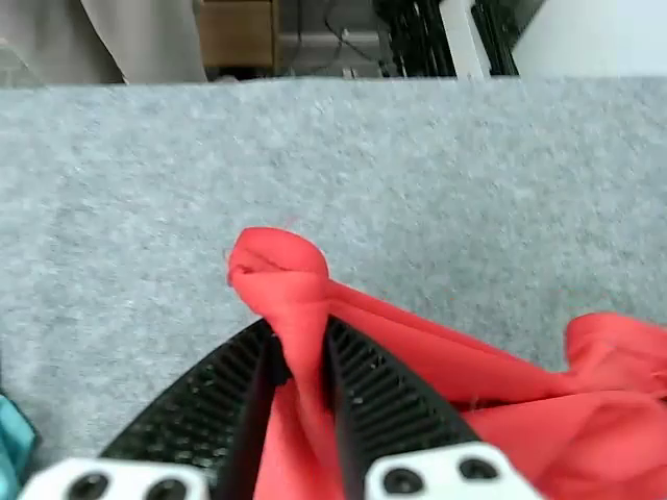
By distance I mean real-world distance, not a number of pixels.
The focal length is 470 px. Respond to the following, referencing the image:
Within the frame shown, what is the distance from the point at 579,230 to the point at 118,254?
33.5 cm

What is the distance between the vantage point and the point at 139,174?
35.1cm

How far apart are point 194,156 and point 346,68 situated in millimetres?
992

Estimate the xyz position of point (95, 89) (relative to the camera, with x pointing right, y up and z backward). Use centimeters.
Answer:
(-17.9, 12.4, -37.7)

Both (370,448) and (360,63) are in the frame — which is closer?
(370,448)

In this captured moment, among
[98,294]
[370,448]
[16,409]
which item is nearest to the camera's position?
[370,448]

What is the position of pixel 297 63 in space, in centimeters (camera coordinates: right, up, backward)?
(-6.1, 47.7, -124.5)

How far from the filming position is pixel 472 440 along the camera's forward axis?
0.278ft

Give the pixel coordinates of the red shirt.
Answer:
(280, 270)

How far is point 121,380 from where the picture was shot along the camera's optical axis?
0.298 metres

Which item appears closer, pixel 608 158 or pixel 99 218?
pixel 99 218

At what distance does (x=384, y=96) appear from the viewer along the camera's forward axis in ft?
1.286

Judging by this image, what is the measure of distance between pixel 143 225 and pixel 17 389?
0.418 feet

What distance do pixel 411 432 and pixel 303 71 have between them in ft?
4.109

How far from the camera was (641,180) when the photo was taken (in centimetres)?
37.5

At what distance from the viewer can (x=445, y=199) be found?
360 millimetres

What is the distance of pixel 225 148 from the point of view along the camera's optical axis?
364mm

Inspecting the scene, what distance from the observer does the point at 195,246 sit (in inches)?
13.13
